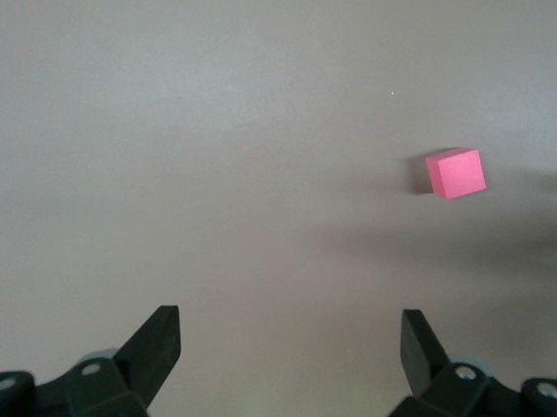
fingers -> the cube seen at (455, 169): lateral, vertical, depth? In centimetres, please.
To get to the cube seen at (455, 169): 21.0 cm to the right, 5.5 cm up and 38.0 cm forward.
